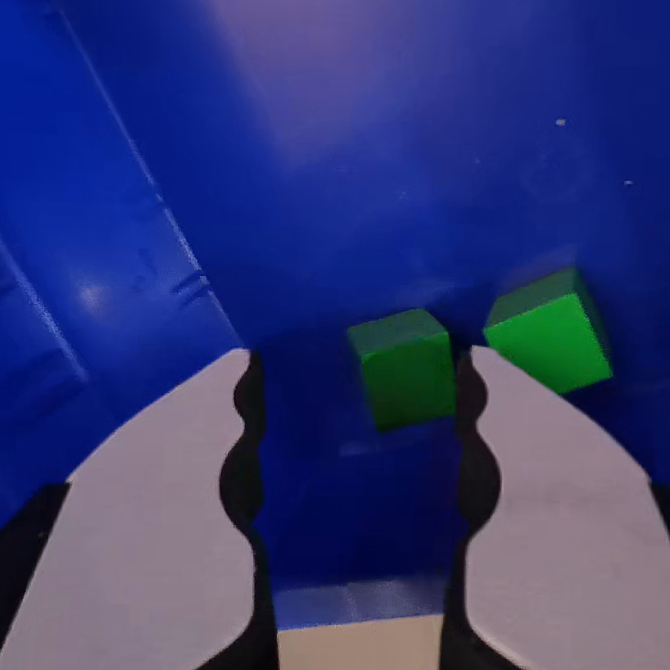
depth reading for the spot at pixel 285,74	15 cm.
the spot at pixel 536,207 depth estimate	14 cm.
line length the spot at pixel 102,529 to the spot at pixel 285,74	11 cm.
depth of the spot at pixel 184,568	8 cm.
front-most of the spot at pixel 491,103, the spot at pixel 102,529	The spot at pixel 102,529.
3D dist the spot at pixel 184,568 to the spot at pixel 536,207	11 cm.
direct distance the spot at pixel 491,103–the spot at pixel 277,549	11 cm.
